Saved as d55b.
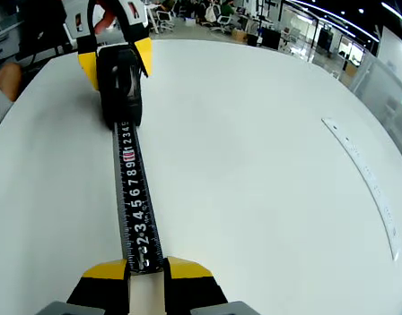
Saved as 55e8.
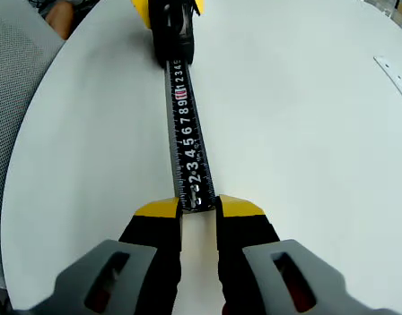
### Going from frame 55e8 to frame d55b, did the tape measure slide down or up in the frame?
down

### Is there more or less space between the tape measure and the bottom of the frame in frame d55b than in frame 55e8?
less

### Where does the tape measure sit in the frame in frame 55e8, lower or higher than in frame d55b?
higher

